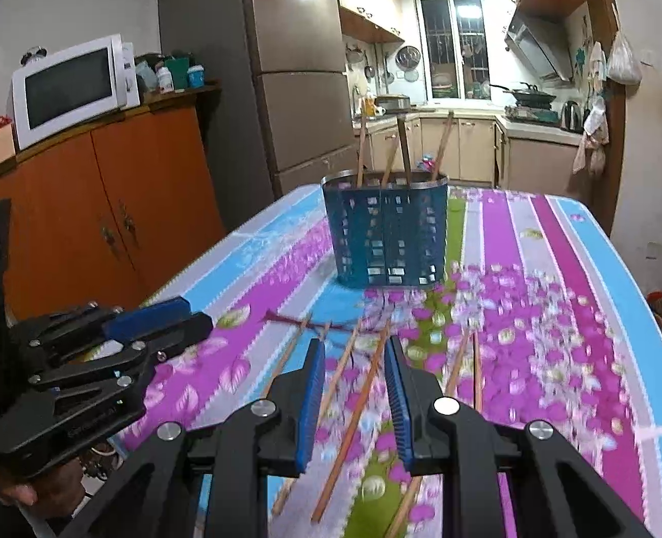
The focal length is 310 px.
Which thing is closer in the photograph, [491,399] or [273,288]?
[491,399]

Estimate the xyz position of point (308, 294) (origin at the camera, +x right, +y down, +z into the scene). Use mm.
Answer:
(-31, 35, 430)

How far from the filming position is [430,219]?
0.34 meters

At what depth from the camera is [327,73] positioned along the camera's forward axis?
111.6 cm

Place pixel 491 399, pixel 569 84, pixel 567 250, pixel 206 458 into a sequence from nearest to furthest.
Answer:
pixel 206 458 < pixel 491 399 < pixel 567 250 < pixel 569 84

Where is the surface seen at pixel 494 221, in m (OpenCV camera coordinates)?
(0.312, -0.093, 0.538)

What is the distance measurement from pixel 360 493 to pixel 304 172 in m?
1.07

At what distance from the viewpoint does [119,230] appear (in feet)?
2.53

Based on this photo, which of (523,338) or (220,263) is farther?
(220,263)

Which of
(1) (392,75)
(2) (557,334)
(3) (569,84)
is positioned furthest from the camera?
(1) (392,75)

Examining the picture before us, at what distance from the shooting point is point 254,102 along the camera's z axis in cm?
92.0

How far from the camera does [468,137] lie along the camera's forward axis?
8.831 ft

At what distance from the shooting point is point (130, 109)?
0.73 m

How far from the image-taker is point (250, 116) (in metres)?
0.96

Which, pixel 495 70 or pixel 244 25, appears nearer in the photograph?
pixel 244 25

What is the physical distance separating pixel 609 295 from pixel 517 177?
142.6cm

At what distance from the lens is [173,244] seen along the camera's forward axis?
96.8cm

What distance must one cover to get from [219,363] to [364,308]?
7.41 inches

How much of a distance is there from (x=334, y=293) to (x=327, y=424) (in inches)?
7.77

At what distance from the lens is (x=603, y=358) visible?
230 millimetres

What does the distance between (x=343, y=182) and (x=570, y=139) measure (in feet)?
5.18

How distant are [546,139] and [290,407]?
180.4 centimetres

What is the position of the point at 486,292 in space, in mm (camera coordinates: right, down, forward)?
(198, 31, 366)
